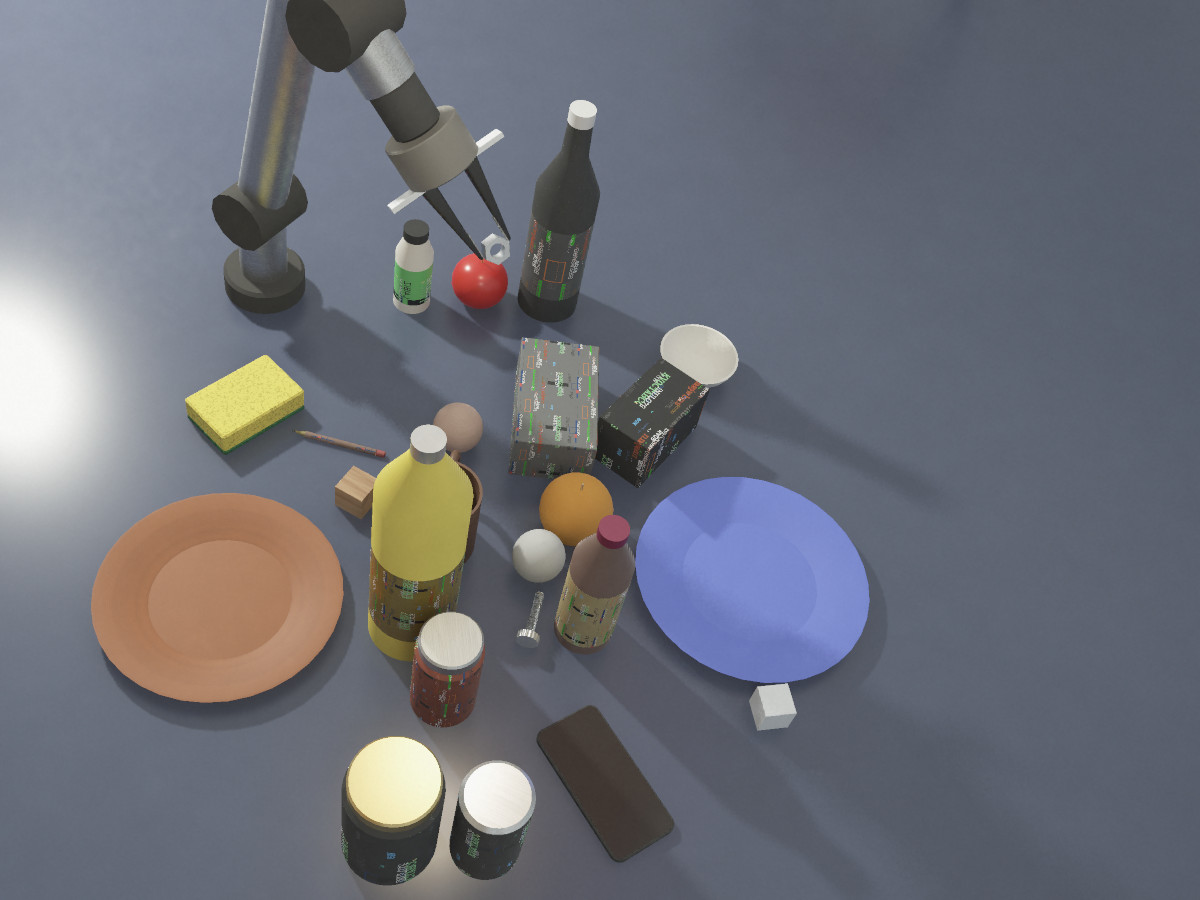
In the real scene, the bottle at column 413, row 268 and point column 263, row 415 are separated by 0.26 m, point to point.
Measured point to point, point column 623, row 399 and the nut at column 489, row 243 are 0.27 m apart.
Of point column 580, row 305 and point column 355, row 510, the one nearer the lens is point column 355, row 510.
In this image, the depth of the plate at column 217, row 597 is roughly 1.26 m.
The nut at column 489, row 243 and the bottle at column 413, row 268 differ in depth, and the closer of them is the nut.
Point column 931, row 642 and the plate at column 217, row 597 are 0.76 m apart.
